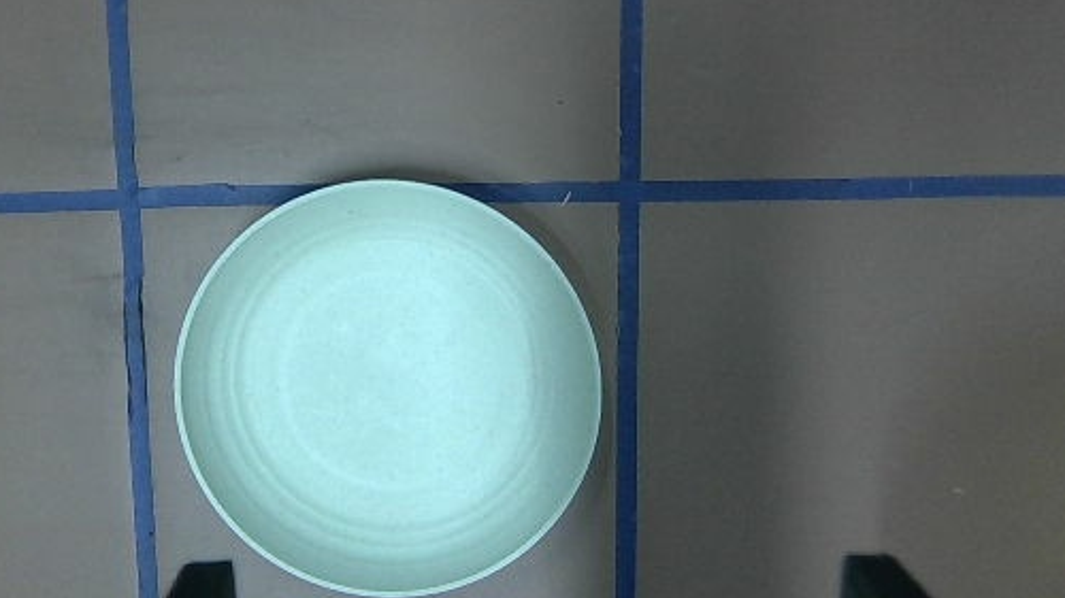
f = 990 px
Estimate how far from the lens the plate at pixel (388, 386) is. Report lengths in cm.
48.3
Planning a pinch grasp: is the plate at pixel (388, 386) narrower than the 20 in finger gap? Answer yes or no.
yes
